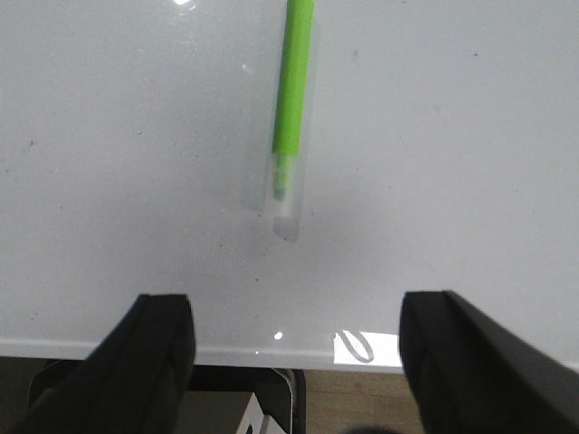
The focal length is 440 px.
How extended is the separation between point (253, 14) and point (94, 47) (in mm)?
99

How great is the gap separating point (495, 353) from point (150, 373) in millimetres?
61

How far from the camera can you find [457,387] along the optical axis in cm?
7.7

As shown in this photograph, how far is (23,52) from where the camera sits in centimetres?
27.5

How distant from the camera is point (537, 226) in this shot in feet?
0.846

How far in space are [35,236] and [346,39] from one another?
0.219m

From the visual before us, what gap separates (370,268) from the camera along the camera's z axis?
0.259m

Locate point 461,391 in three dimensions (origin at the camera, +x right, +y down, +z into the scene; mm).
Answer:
(30, 31, 76)

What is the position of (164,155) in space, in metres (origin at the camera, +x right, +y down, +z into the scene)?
(-0.073, -0.030, 0.267)

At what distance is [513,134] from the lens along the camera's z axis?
0.863 ft

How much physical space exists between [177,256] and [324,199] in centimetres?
9.2

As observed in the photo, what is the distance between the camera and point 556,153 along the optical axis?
0.261 meters

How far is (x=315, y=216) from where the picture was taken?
0.860ft

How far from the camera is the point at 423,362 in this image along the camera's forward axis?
9.0 centimetres

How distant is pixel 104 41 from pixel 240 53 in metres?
0.084

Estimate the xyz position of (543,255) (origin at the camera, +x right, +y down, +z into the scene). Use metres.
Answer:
(0.146, 0.028, 0.256)

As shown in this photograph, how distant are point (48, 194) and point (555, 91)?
30.6cm

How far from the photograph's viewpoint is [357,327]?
0.839 ft
